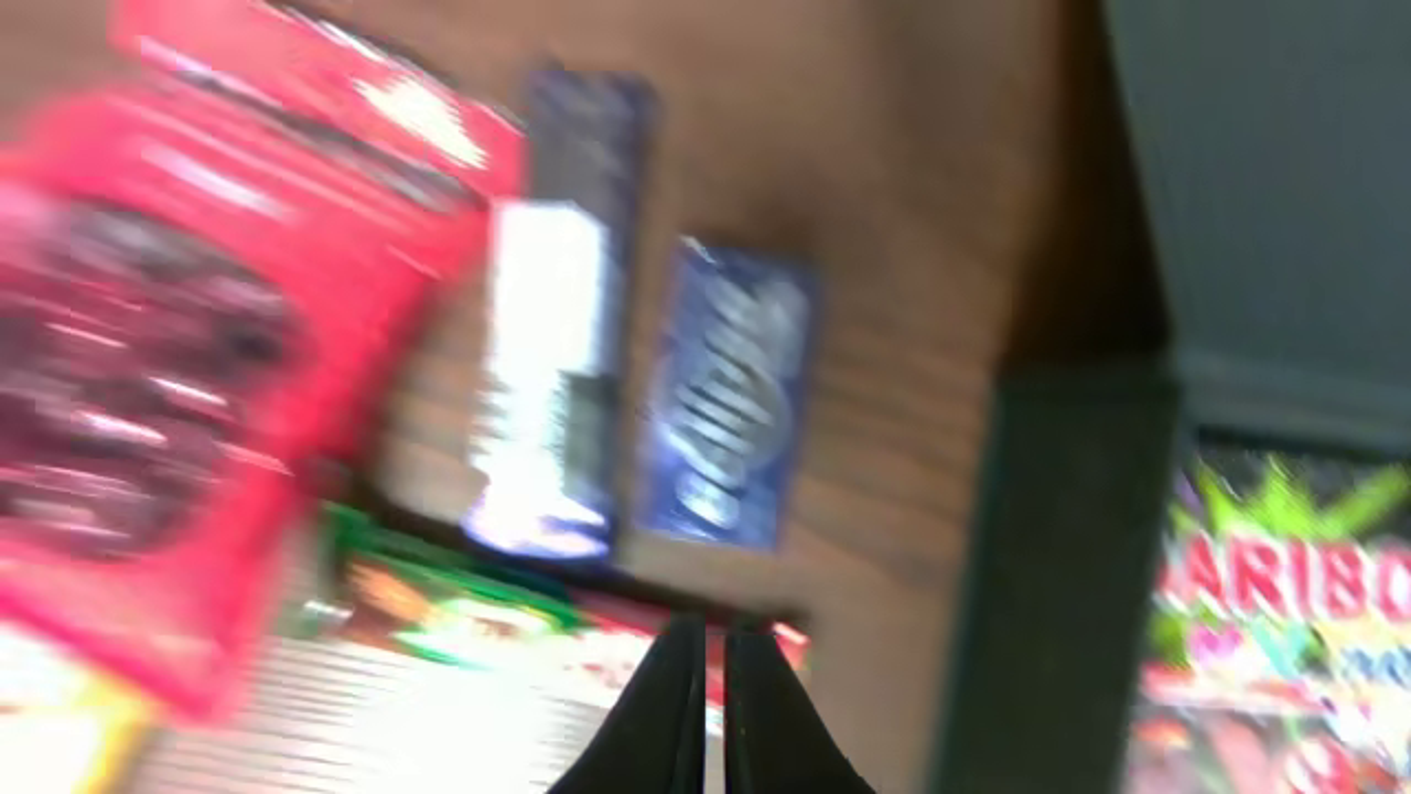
What's the grasp width for the small blue packet at (728,398)? Reply in plain English. 4.0 cm or so.
Nearer to camera: the green-red bar, or the red packet at (199,351)? Reply in plain English. Looks like the red packet.
How long is the small blue packet at (728,398) in actual size? Reply in plain English. That's around 7.8 cm.
Camera distance of the white label? Reply in plain English. Somewhere near 18.7 cm.
Distance from the green-red bar at (442,607) to the white label at (561,331)? Reply in plain English. Best guess: 7.9 cm.
